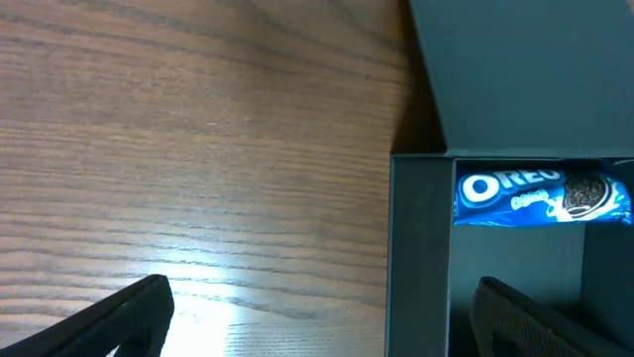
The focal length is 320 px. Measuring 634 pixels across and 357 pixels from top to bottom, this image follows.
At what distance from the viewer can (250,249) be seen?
246mm

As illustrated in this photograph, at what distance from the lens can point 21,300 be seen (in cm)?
21.9

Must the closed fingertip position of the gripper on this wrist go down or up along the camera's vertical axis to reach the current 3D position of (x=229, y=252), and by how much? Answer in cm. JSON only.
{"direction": "down", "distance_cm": 2.2}

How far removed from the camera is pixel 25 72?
0.682 feet

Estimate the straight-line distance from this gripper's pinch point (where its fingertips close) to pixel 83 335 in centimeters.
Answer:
5.6

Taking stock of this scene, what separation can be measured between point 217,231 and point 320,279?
8.9 centimetres

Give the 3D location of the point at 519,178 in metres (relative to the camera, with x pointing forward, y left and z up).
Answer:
(0.241, -0.151, 0.001)

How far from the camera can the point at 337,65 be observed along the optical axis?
24.6 centimetres

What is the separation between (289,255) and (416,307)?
0.328 feet

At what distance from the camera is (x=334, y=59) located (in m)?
0.246

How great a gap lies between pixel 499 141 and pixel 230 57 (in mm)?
187

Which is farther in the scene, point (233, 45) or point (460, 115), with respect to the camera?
point (233, 45)

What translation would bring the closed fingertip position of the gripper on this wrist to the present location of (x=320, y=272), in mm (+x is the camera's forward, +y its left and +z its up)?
(163, -2, -41)

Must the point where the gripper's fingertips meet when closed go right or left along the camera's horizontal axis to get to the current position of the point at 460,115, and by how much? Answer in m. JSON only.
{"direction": "right", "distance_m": 0.085}

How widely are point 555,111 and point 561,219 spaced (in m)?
0.094

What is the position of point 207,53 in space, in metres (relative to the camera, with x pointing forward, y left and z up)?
(0.228, 0.080, 0.090)

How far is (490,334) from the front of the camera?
0.281ft

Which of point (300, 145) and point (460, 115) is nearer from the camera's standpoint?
point (460, 115)

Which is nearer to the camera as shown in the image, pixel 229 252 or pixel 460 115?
pixel 460 115

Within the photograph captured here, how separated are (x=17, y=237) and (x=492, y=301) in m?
0.282

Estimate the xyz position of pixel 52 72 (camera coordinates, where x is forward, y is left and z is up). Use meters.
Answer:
(0.211, 0.176, 0.070)

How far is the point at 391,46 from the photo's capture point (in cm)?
25.3

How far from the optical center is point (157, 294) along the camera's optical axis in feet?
0.289

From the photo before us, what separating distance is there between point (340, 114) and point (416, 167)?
7.1 centimetres

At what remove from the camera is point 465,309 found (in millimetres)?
286
